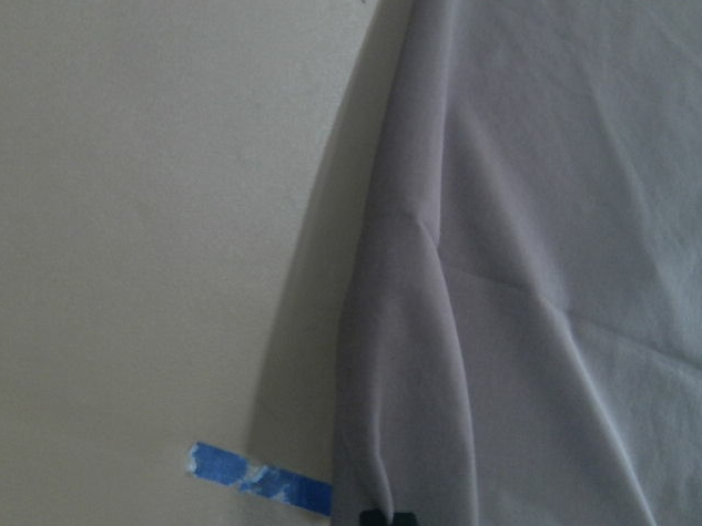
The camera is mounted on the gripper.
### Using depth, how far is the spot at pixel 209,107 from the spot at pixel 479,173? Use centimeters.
Around 11.1 cm.

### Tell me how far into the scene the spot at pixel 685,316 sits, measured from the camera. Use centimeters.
About 27.6 cm from the camera.

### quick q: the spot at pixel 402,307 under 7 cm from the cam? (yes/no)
No

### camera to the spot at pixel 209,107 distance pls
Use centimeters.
I'd say 16.7 cm.

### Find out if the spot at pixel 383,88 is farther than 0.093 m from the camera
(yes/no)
Yes

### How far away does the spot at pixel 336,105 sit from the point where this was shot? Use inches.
Estimated at 7.4 in.

